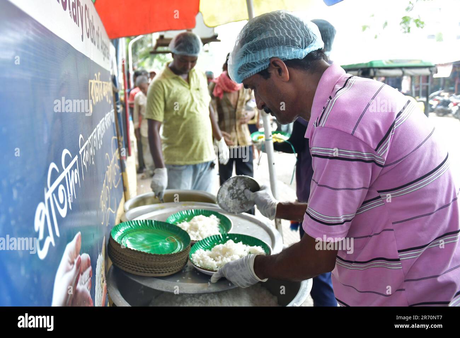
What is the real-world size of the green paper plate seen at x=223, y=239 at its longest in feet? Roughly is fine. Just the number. 1
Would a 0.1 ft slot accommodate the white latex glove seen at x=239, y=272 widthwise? nope
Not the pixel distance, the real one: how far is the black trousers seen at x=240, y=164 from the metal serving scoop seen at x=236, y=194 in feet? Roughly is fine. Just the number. 5
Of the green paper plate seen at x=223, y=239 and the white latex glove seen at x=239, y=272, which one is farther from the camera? green paper plate
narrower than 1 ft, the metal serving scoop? yep
